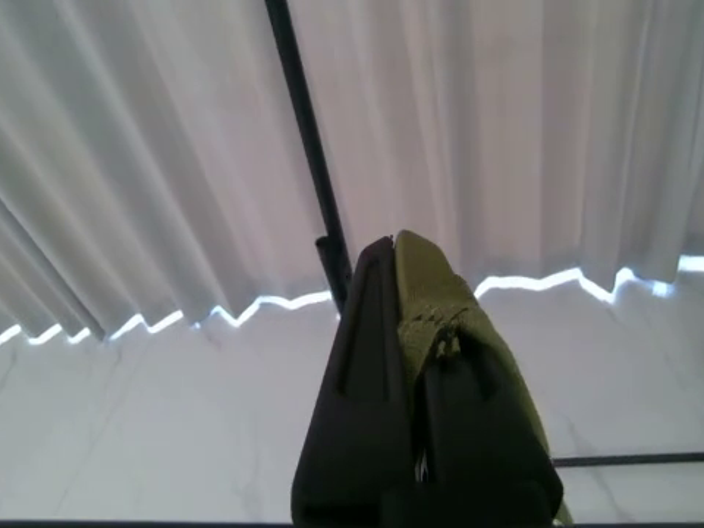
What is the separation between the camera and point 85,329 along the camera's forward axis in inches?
71.05

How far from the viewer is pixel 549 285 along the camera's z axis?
150.8 cm

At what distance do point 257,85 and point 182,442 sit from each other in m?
0.999

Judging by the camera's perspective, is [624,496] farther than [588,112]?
No

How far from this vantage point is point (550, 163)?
1283mm

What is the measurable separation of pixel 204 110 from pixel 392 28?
52.9 centimetres

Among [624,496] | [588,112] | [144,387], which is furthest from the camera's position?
[144,387]

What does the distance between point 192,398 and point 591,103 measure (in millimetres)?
1387

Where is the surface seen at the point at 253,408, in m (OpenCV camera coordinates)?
(-0.287, 0.423, 1.387)

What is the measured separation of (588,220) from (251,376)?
1.117 m

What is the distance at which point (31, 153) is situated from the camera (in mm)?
1368

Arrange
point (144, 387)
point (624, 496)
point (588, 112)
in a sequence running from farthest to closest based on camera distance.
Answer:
point (144, 387), point (588, 112), point (624, 496)

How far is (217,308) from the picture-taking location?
1716 mm

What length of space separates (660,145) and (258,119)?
3.409 feet

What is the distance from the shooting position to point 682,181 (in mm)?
1225

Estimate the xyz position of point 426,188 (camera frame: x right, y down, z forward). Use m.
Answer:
(0.215, -0.216, 1.365)

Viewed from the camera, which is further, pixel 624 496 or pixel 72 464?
pixel 72 464

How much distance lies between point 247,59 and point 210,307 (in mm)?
897

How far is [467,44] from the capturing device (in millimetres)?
1113

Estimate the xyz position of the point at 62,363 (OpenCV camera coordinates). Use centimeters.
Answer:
(-104.5, 35.8, 171.3)

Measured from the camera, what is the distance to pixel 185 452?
52.11 inches

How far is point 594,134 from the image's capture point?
1.214m

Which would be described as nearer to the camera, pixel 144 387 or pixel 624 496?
pixel 624 496
